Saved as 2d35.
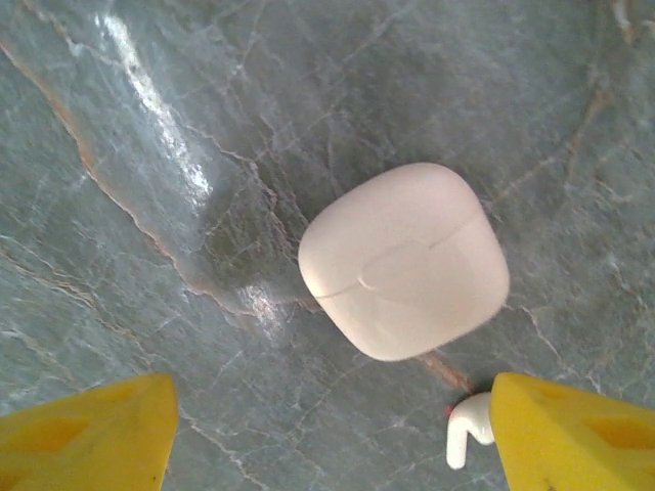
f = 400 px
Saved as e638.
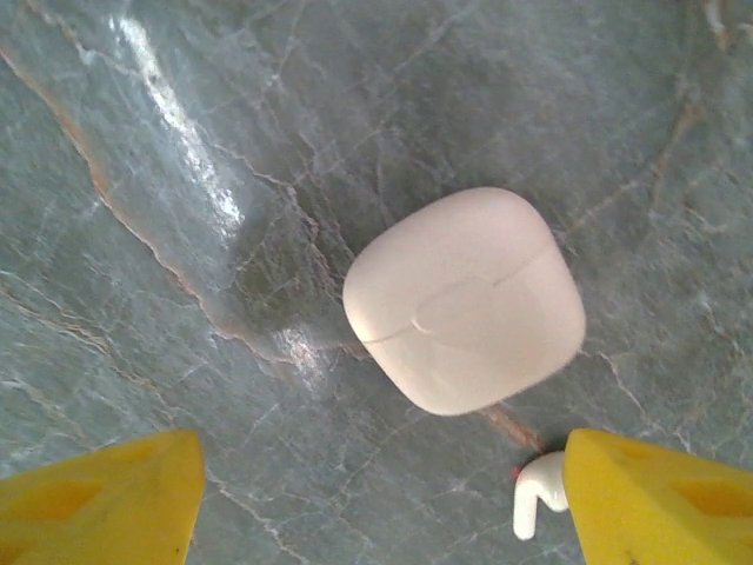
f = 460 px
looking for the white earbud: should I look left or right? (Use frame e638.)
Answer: Right.
